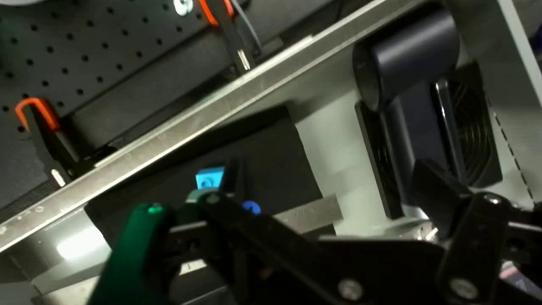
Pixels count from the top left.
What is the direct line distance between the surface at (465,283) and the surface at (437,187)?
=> 75 mm
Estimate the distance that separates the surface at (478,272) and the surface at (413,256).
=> 18 mm
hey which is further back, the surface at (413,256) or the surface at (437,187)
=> the surface at (437,187)
